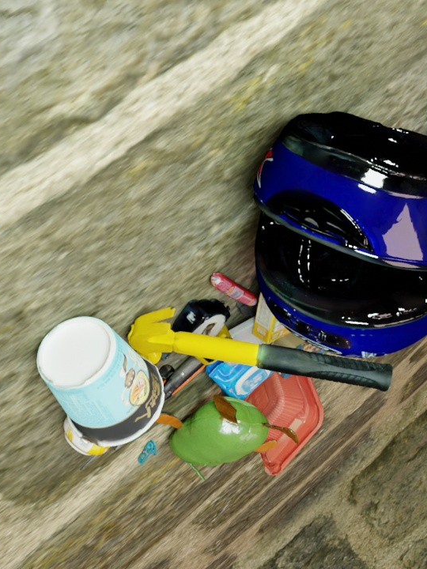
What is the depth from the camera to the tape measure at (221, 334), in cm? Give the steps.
Edges: (222, 325), (212, 362)
Real size across the line of sight ≈ 5.1 cm
Apparent size = √((222 - 212)² + (362 - 325)²) = 38 px
Focal length ≈ 730 px
Depth = focal length × real size / apparent size = 730 × 5.1 / 38 = 98.0 cm
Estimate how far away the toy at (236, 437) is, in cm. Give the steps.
Edges: (180, 458), (290, 428)
Real size across the line of sight ≈ 17.7 cm
Apparent size = √((290 - 180)² + (458 - 428)²) = 114 px
Depth = focal length × real size / apparent size = 730 × 17.7 / 114 = 113.3 cm
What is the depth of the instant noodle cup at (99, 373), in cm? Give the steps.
Edges: (50, 330), (148, 429)
Real size across the line of sight ≈ 14.3 cm
Apparent size = √((148 - 50)² + (429 - 330)²) = 139 px
Depth = focal length × real size / apparent size = 730 × 14.3 / 139 = 75.1 cm
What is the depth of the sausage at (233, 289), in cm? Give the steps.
Edges: (210, 276), (256, 304)
Real size across the line of sight ≈ 6.9 cm
Apparent size = √((256 - 210)² + (304 - 276)²) = 54 px
Depth = focal length × real size / apparent size = 730 × 6.9 / 54 = 93.3 cm
